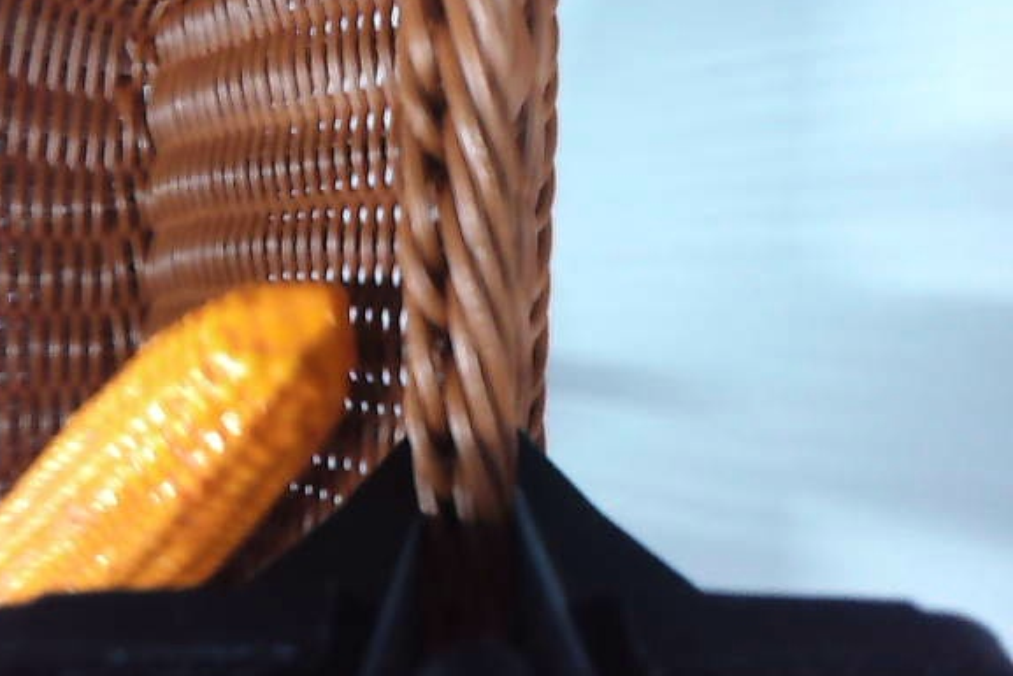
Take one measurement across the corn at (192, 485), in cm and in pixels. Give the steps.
Physical size ≈ 4.8 cm
Edges: (95, 394), (246, 537)
Apparent size = √((246 − 95)² + (537 − 394)²) = 208 px
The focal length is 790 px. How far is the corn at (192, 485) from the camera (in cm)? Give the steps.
Distance = focal length × physical size / apparent size = 790 × 4.8 / 208 = 18.2 cm
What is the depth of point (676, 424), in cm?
27.9
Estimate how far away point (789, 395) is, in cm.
26.1
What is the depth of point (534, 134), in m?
0.108
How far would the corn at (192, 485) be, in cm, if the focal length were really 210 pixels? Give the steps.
Distance = focal length × physical size / apparent size = 210 × 4.8 / 208 = 4.8 cm
